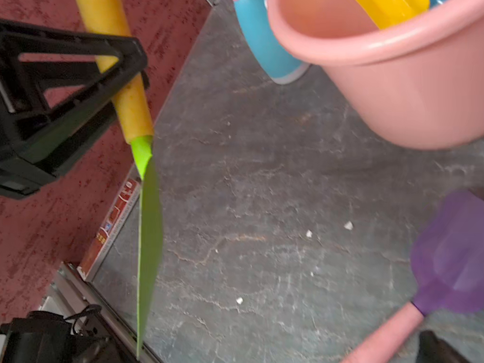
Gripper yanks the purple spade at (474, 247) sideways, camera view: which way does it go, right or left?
left

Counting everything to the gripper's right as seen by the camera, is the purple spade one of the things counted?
yes

